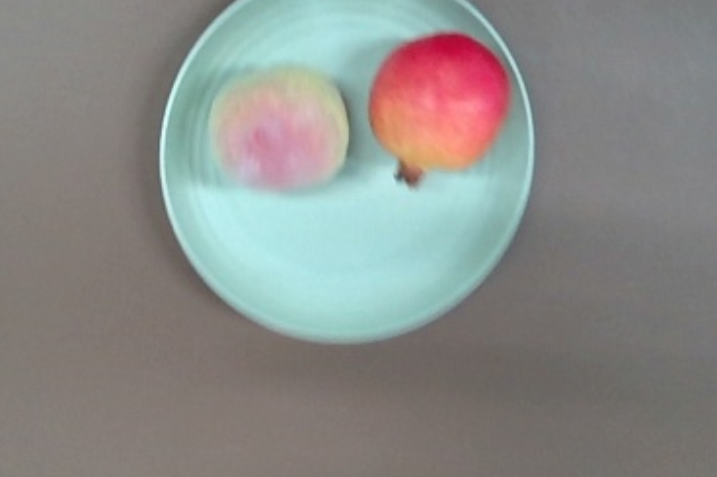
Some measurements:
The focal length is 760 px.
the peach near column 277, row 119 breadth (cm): 7.6
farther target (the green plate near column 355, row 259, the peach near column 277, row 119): green plate
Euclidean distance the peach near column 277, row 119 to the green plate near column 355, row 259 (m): 0.128
